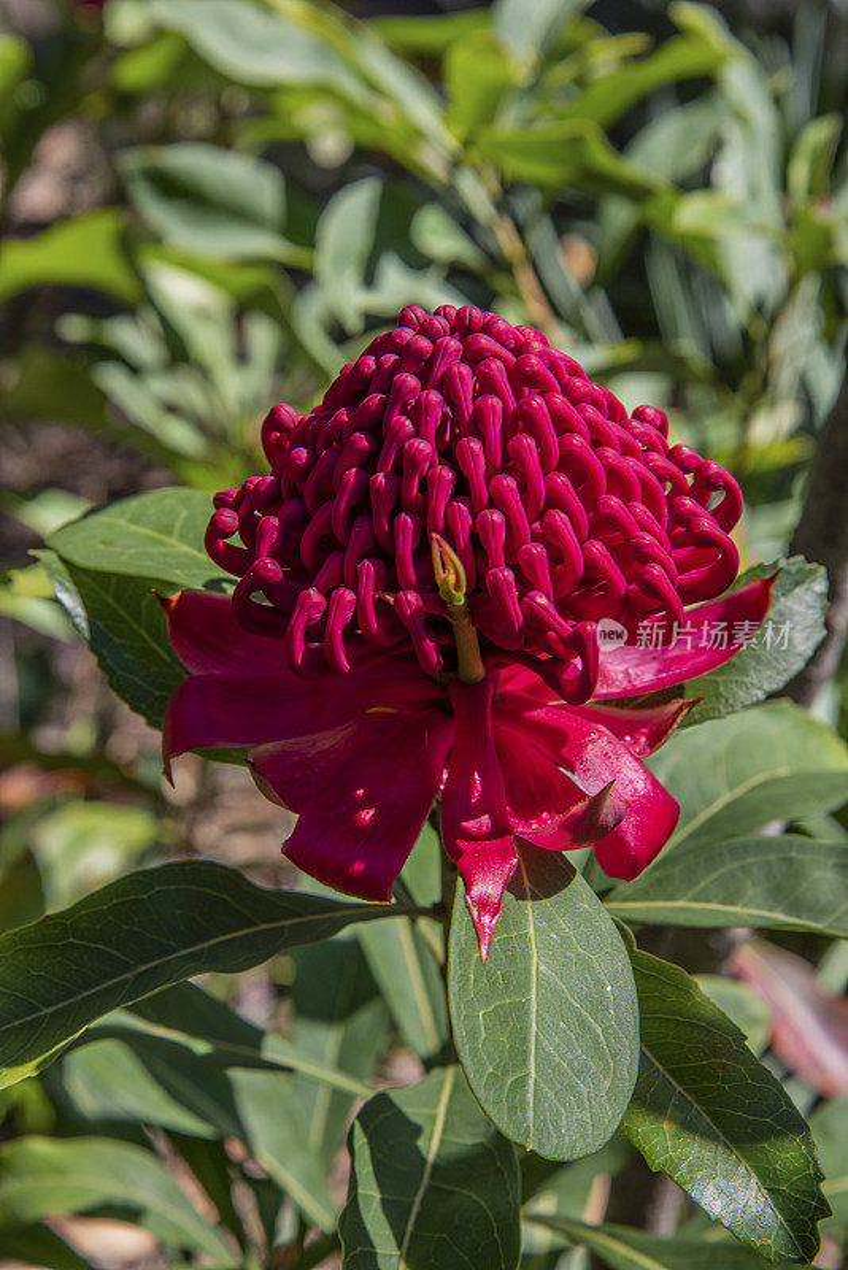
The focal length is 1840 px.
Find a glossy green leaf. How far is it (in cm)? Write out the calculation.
Pixel: (547, 1010)
Edges: (528, 848), (562, 1159)
Span in pixels = √((562 − 528)² + (1159 − 848)²) = 313 px
Real span ≈ 5.2 cm
Depth = focal length × real span / span in pixels = 1840 × 5.2 / 313 = 30.6 cm
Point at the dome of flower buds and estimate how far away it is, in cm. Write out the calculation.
Pixel: (469, 486)
Edges: (212, 519), (740, 496)
Span in pixels = √((740 − 212)² + (519 − 496)²) = 529 px
Real span ≈ 9.1 cm
Depth = focal length × real span / span in pixels = 1840 × 9.1 / 529 = 31.7 cm
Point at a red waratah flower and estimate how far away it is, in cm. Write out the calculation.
Pixel: (459, 610)
Edges: (297, 862), (607, 391)
Span in pixels = √((607 − 297)² + (862 − 391)²) = 564 px
Real span ≈ 9.8 cm
Depth = focal length × real span / span in pixels = 1840 × 9.8 / 564 = 32.0 cm
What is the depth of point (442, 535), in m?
0.310
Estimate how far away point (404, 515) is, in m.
0.308
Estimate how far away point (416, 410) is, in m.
0.315
